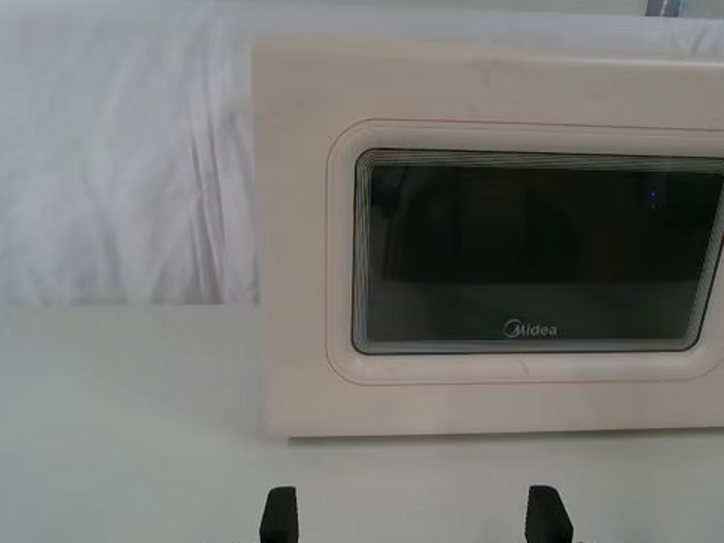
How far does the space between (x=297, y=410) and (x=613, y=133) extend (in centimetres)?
25.1

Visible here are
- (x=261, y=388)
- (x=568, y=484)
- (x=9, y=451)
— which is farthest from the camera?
(x=261, y=388)

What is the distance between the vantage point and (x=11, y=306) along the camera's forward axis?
26.79 inches

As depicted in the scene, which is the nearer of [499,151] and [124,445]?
[499,151]

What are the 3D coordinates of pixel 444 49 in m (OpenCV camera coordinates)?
(0.043, -0.114, 0.308)

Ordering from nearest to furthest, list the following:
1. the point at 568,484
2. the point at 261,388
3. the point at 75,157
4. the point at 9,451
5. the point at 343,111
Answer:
the point at 343,111 → the point at 568,484 → the point at 9,451 → the point at 261,388 → the point at 75,157

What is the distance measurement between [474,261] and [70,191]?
49.5cm

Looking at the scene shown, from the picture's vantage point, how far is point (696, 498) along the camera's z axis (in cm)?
34.9

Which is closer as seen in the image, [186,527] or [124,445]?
[186,527]

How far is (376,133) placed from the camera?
0.317m

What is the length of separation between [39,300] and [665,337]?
2.124 feet

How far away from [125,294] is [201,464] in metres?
0.361

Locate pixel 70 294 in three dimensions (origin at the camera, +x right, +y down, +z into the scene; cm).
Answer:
(-33.6, 2.7, 68.6)

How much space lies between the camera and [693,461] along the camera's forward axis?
0.382 meters

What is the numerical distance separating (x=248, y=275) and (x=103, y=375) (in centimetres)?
23.3

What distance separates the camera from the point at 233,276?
2.285 ft

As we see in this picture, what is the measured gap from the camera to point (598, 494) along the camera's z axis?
353mm

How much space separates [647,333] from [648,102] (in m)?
0.148

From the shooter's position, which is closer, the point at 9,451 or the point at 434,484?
the point at 434,484

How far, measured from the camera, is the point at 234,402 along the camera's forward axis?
0.457m

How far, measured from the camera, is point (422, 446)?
399mm

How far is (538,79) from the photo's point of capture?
314mm

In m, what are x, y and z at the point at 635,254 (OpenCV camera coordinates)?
(0.169, -0.010, 0.360)
